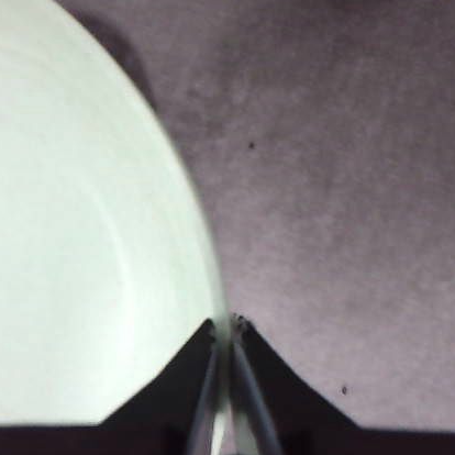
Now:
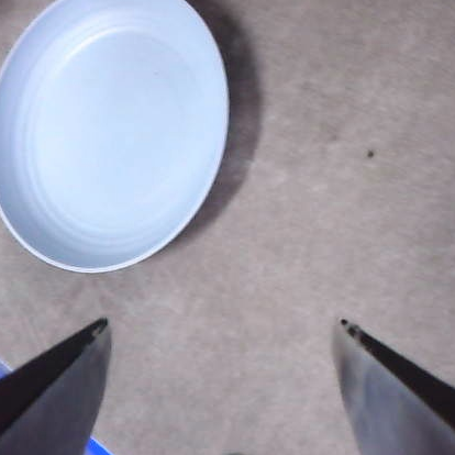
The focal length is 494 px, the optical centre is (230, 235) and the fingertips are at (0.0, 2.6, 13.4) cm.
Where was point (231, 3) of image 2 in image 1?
[118, 23]
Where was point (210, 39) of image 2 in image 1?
[105, 58]
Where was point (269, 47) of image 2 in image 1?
[157, 60]
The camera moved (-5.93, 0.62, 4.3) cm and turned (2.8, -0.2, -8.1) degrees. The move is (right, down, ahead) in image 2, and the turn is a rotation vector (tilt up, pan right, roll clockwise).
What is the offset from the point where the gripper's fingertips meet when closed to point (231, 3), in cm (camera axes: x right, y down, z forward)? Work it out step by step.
In image 1: (118, 23)
Lens distortion: small
Without the rotation = (118, 23) rotated by (-2.8, 0.2, 8.1) degrees = (151, 38)
Shift in x = 151 − 231 = -80 px
Pixels from centre = 151 − 230 = -79 px
Depth = (focal length × move right − pixels from centre × move ahead) / shift = (494 × (-5.93) − (-79) × 4.3) / (-80) = (-2929.42 − (-339.7)) / (-80) = -2589.72 / (-80) = 32.4 cm
Right of the camera = (x − centre x) × depth / focal length = (231 − 230) × 32.4 / 494 = 0.1 cm
Down from the camera = (y − centre y) × depth / focal length = (3 − 235) × 32.4 / 494 = -15.2 cm
Offset = (right, down, depth) − fingertips = (0.1, -15.2, 32.4) − (0.0, 2.6, 13.4) = (0.1, -17.8, 19.0) cm
Would closing now pinch that exact spot? no
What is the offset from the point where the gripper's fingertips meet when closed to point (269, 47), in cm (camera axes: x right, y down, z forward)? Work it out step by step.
In image 1: (157, 60)
Lens distortion: small
Without the rotation = (157, 60) rotated by (-2.8, 0.2, 8.1) degrees = (183, 79)
Shift in x = 183 − 269 = -86 px
Pixels from centre = 183 − 230 = -47 px
Depth = (focal length × move right − pixels from centre × move ahead) / shift = (494 × (-5.93) − (-47) × 4.3) / (-86) = (-2929.42 − (-202.1)) / (-86) = -2727.32 / (-86) = 31.7 cm
Right of the camera = (x − centre x) × depth / focal length = (269 − 230) × 31.7 / 494 = 2.5 cm
Down from the camera = (y − centre y) × depth / focal length = (47 − 235) × 31.7 / 494 = -12.1 cm
Offset = (right, down, depth) − fingertips = (2.5, -12.1, 31.7) − (0.0, 2.6, 13.4) = (2.5, -14.7, 18.3) cm
Would closing now pinch that exact spot? no
